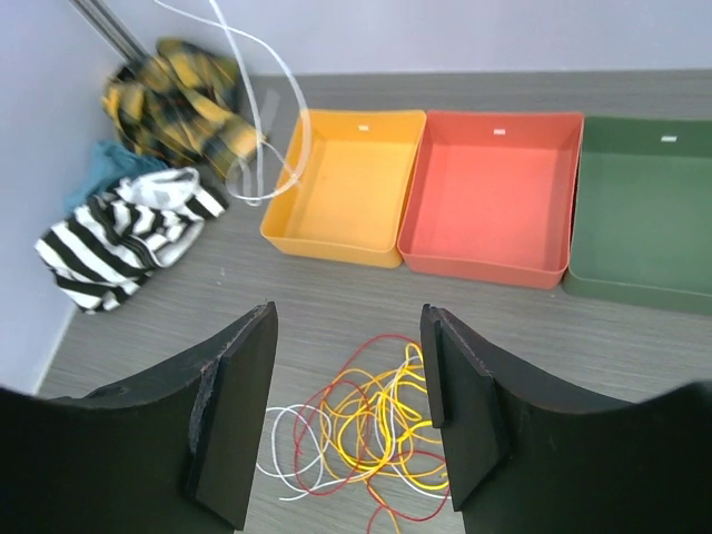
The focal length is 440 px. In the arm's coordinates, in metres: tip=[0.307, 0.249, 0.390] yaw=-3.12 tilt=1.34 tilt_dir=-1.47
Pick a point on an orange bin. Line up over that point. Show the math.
Orange bin: at (491, 203)
Where the gripper would land: (458, 427)
Offset right in the image ≈ 0.066 m
Offset up in the image ≈ 0.267 m
Image right, in the arm's axes = (cos(yaw), sin(yaw)) = (cos(-3.12), sin(-3.12)) = (-1.000, -0.022)
Image up, in the arm's axes = (-sin(yaw), cos(yaw)) = (0.022, -1.000)
Move = offset right * image right + offset up * image up = 0.066 * (-1.000, -0.022) + 0.267 * (0.022, -1.000) = (-0.060, -0.268) m
Target = tip + move = (0.307, 0.249) + (-0.060, -0.268) = (0.247, -0.019) m
Distance to move = sqrt((-0.060)^2 + (-0.268)^2) = 0.275 m
Lined up before moving (within 0.02 m)? 0.275 >= 0.02, so no
